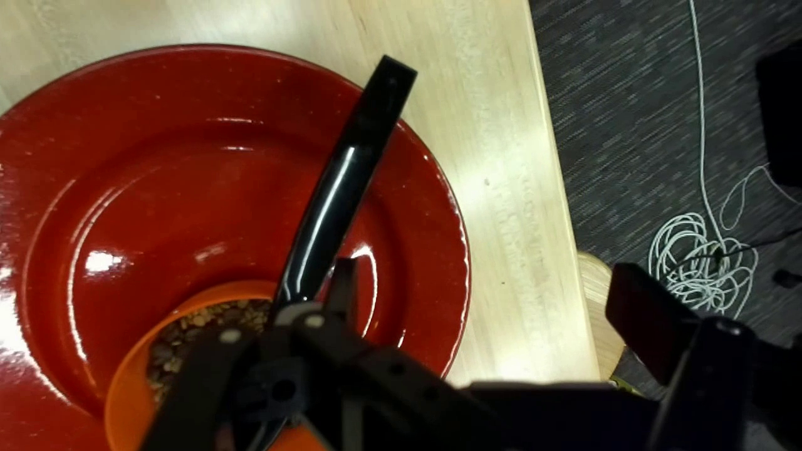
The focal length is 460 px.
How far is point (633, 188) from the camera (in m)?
1.616
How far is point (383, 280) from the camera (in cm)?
27.5
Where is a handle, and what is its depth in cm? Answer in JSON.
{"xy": [343, 182], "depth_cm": 19.2}
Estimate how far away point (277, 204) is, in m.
0.246
